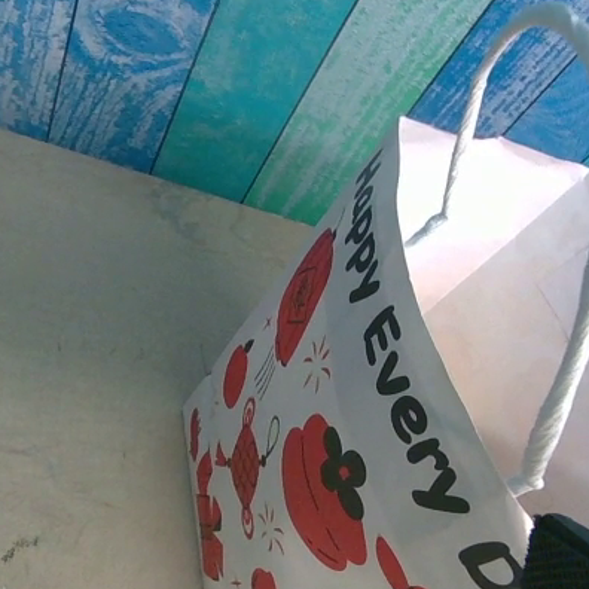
Q: Lateral offset direction of the bag at (365, 528) relative to the TCP: left or right?
A: Right
Q: i need the depth for the bag at (365, 528)
I need it in cm.
A: 19cm
